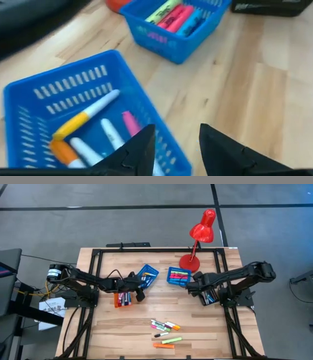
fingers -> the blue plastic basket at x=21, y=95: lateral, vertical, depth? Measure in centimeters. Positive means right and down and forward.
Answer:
[-14.5, -0.3, 6.5]
